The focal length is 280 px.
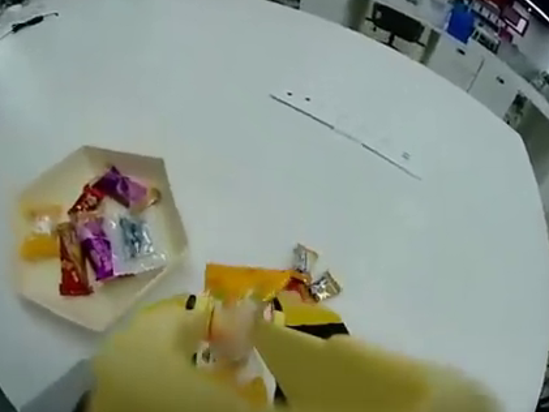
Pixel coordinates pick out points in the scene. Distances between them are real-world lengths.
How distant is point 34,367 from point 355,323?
0.326 m

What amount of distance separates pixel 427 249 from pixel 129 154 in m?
0.392

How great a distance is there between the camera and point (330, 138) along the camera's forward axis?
0.413m

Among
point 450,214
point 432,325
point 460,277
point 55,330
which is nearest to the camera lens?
point 55,330

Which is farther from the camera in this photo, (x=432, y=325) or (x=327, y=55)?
(x=327, y=55)

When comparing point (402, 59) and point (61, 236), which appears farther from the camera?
point (402, 59)

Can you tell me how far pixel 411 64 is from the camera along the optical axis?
0.720 m

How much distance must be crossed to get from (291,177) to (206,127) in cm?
14.4

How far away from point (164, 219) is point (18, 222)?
0.173m

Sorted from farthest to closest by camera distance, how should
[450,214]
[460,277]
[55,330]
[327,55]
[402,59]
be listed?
[402,59]
[327,55]
[450,214]
[460,277]
[55,330]

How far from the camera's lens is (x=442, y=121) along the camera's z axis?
0.540 metres

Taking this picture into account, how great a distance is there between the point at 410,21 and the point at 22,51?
3236 mm

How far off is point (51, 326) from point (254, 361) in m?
0.223

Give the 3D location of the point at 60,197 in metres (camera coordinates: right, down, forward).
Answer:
(-0.249, -0.003, 0.254)

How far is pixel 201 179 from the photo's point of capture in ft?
1.058

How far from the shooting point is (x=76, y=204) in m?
0.243

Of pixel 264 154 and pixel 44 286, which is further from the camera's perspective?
pixel 264 154

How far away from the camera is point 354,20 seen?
2.057m

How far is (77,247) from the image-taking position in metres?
0.219

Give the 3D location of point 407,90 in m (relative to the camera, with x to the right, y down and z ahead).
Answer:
(0.342, -0.271, 0.587)

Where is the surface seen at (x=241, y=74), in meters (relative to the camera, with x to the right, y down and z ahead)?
(-0.057, -0.245, 0.474)

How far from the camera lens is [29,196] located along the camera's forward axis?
22.4 cm

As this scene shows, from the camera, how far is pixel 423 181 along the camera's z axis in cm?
40.3
